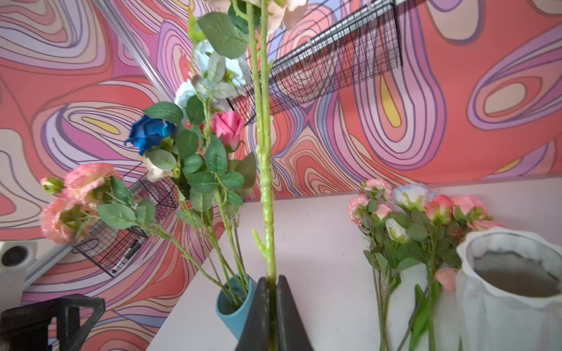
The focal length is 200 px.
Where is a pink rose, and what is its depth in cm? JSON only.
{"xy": [227, 123], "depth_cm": 29.1}
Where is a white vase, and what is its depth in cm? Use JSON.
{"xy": [486, 289], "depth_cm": 17.3}
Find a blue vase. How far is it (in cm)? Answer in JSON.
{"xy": [233, 317], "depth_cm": 30.0}
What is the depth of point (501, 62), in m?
0.393
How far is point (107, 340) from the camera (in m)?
0.605
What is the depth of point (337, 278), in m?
0.488
